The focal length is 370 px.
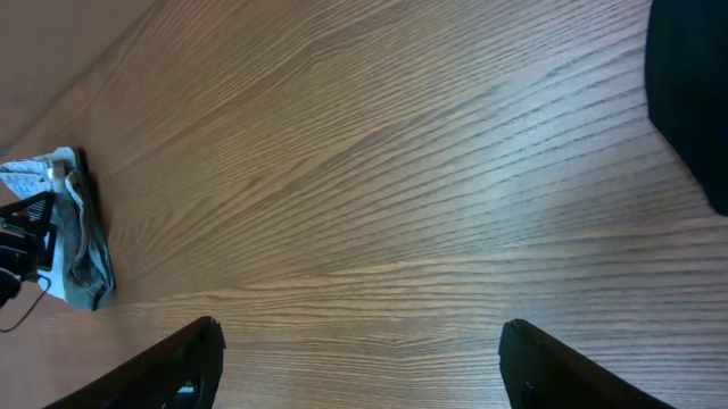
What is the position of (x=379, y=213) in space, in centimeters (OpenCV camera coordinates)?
(1.7, 0.9, 34.2)

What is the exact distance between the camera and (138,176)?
546mm

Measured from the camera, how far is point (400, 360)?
354 millimetres

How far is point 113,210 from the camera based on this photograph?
1.974 ft

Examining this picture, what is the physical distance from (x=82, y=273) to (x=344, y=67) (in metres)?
0.573

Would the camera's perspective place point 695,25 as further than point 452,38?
No

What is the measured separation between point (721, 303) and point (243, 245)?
42.5 centimetres

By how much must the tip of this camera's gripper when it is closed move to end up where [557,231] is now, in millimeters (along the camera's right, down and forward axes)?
(144, -14, 172)

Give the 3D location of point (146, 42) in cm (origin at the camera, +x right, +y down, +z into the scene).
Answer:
(-28.7, -21.5, 48.9)

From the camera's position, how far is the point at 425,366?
0.341m

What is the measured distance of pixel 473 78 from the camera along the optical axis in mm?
282

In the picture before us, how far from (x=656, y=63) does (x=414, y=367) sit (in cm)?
30.0

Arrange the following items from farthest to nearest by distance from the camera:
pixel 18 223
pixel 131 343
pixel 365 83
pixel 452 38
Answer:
pixel 131 343, pixel 18 223, pixel 365 83, pixel 452 38

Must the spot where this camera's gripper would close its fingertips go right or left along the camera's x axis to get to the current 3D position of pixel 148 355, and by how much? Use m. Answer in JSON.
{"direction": "left", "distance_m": 0.040}

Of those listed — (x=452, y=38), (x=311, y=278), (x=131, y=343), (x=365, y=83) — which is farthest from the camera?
(x=131, y=343)

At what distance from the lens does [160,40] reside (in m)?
0.471

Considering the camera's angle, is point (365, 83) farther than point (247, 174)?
No

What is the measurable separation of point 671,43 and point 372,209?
237mm

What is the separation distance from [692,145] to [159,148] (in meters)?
0.559

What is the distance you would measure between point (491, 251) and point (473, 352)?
0.092 m

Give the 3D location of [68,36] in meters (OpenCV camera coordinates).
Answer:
(-0.386, -0.220, 0.483)

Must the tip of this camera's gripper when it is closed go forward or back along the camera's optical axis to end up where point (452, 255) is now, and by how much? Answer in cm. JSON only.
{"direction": "forward", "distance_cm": 21.7}

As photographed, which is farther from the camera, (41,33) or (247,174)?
(41,33)

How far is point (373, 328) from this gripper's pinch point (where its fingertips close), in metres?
0.285

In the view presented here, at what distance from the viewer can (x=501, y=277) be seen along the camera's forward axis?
29.3 centimetres

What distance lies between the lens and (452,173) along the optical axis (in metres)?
0.301

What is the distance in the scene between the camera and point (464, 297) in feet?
1.023
